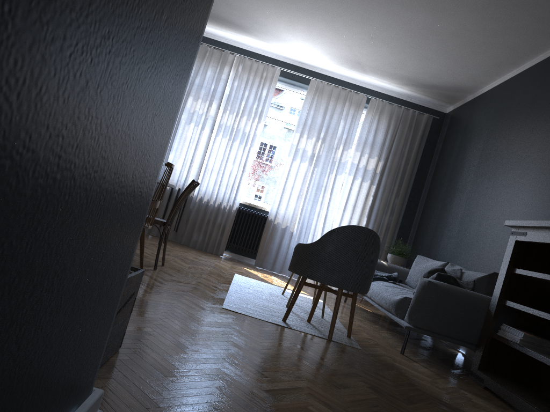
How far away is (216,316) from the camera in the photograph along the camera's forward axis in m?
2.92

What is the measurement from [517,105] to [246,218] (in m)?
3.61

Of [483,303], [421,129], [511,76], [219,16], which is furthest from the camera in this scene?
[421,129]

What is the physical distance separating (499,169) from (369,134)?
87.0 inches

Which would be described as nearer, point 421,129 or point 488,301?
point 488,301

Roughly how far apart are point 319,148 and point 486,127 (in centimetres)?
219

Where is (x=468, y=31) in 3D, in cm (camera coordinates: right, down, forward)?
(189, -178, 465)

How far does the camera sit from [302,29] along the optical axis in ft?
18.8

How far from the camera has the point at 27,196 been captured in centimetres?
60

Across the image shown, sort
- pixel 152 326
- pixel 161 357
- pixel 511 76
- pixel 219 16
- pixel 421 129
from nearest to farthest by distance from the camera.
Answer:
pixel 161 357, pixel 152 326, pixel 511 76, pixel 219 16, pixel 421 129

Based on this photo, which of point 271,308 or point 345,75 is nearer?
point 271,308

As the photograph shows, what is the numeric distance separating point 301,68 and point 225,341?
5.29m

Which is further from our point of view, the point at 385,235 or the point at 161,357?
the point at 385,235

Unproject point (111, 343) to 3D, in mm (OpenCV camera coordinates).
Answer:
(-578, 460, 1684)

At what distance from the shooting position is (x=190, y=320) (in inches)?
104

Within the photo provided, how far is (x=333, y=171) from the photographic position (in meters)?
6.67

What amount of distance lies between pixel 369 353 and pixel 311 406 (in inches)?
57.1

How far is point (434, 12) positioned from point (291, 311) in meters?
3.09

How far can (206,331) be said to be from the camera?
251 centimetres

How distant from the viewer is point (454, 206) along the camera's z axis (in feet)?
18.6

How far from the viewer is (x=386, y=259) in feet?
22.1

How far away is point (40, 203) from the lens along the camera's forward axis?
2.11 ft

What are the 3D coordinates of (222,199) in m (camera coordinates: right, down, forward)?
(-0.74, -0.19, 6.67)
